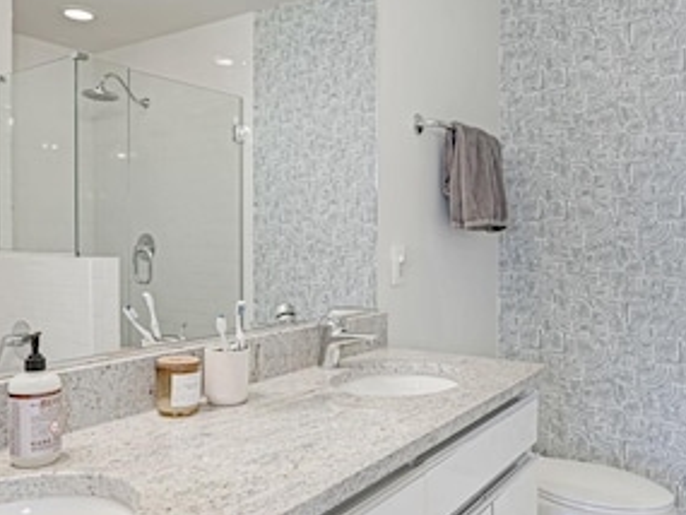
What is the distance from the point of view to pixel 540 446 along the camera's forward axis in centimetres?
265

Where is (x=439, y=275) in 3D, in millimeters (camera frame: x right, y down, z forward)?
(350, 64, 2298)

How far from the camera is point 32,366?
98 centimetres

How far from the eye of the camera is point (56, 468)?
912 millimetres

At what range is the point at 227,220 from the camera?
1593mm

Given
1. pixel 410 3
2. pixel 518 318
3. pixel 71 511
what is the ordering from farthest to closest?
1. pixel 518 318
2. pixel 410 3
3. pixel 71 511

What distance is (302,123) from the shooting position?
1.76 metres

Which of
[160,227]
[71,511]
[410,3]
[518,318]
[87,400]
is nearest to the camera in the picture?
[71,511]

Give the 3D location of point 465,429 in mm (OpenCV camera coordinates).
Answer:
(252, 349, 1301)

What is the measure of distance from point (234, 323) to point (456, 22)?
4.79 ft

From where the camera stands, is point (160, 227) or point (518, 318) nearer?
point (160, 227)

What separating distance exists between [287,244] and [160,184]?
422mm

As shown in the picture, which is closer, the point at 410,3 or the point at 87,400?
the point at 87,400

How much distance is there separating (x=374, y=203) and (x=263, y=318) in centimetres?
52

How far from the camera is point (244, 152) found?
1634 mm

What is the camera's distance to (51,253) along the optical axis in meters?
1.15

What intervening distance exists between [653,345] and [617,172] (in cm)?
67

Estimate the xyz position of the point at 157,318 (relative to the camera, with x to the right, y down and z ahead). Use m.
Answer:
(-0.39, 0.13, 1.37)

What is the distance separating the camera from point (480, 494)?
136 centimetres

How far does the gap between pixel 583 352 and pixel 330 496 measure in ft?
6.34

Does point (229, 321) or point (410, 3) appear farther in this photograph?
point (410, 3)

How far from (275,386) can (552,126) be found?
66.9 inches

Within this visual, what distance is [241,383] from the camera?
1.31 meters
